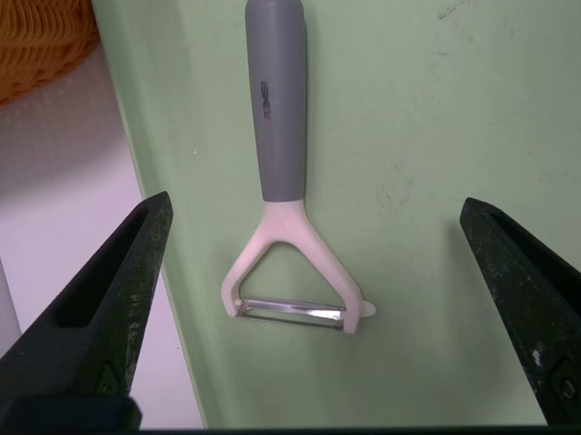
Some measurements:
The range from the camera to the peeler at [284, 224] is 6.4 inches.
In this image, the depth of the point at [390, 161] is roughly 6.0 inches.
From the lens, the point at [254, 391] is about 7.7 inches away.
The point at [371, 182] appears at a camera distance of 6.2 inches.
Taking depth into account, the point at [254, 391] and the peeler at [284, 224] are 3.7 inches apart.
The point at [293, 49] lies at roughly 5.8 inches from the camera.
